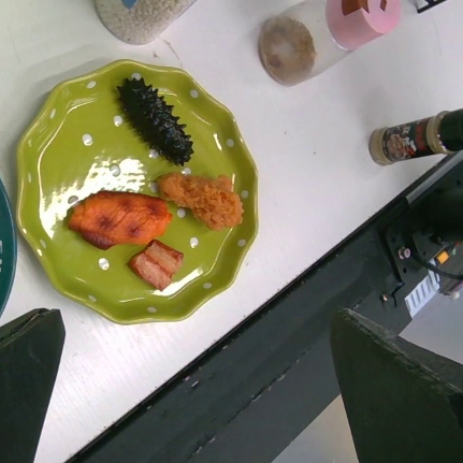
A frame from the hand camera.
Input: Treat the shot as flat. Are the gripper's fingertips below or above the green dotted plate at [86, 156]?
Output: The gripper's fingertips appear below the green dotted plate at [86, 156] in the shot.
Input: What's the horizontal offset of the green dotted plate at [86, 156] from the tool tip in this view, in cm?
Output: Seen from the wrist camera, the green dotted plate at [86, 156] is offset from the fingertips by 8.1 centimeters left.
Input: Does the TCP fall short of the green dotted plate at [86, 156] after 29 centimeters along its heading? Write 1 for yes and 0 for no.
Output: 0
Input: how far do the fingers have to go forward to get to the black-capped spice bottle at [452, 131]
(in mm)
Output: The fingertips would draw level with the black-capped spice bottle at [452, 131] after a forward move of 280 millimeters.
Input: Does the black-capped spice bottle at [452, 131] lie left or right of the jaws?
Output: In the photo, the black-capped spice bottle at [452, 131] is found to the right of the gripper.
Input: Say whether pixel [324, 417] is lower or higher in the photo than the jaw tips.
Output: Pixel [324, 417] is lower in the photo.
